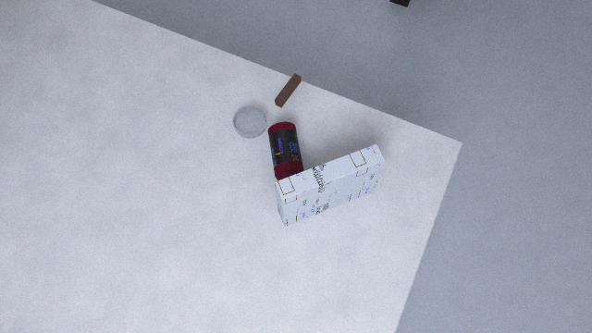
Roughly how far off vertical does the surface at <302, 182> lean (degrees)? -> ~90°.
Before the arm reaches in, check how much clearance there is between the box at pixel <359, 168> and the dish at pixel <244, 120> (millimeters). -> ~144mm.
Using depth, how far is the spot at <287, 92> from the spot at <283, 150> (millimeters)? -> ~141mm.
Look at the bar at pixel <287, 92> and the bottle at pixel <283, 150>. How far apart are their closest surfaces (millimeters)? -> ~60mm.
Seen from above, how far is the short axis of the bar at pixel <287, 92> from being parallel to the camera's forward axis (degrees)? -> ~58°.
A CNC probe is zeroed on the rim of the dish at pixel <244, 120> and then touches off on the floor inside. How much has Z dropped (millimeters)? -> ~11mm.
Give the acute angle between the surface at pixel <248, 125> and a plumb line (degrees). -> ~90°.
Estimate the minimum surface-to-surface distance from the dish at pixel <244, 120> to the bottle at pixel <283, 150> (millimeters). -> ~13mm.
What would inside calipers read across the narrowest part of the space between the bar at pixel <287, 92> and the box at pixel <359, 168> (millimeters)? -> ~188mm.
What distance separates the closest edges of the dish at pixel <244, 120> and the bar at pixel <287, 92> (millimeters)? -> ~29mm.
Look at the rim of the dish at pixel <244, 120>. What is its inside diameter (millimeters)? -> ~59mm.
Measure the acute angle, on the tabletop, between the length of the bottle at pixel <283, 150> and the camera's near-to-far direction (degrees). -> ~9°.
